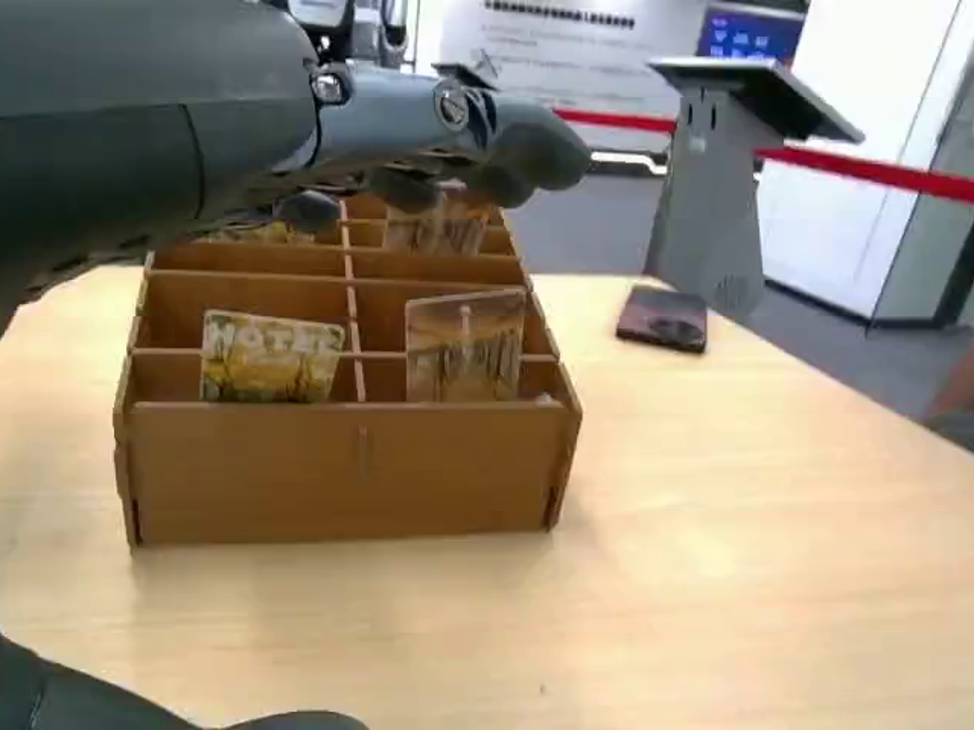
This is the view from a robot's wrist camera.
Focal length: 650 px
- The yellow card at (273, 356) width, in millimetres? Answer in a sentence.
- The width across the yellow card at (273, 356) works out to 57 mm.
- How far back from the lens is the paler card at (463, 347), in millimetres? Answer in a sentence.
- The scene depth at the paler card at (463, 347) is 306 mm.
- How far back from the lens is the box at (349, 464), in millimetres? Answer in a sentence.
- Along the camera's viewing axis, the box at (349, 464) is 300 mm out.
